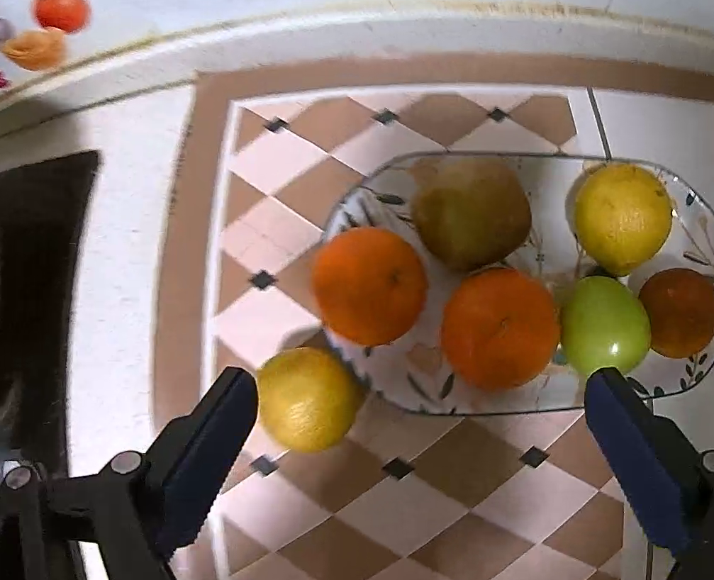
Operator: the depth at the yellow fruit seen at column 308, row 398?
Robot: about 21.3 cm
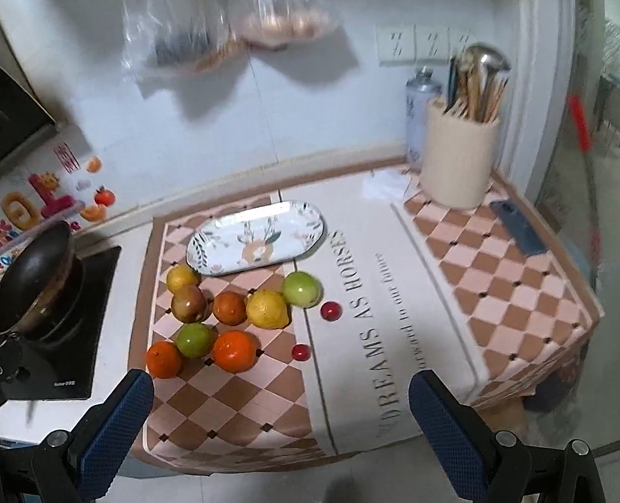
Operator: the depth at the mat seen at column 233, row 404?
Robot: about 40.4 cm
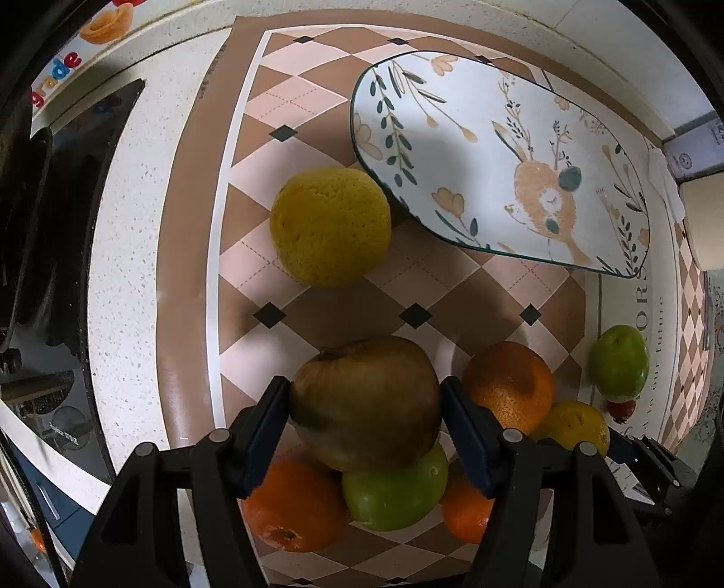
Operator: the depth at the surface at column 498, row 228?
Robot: about 14.9 cm
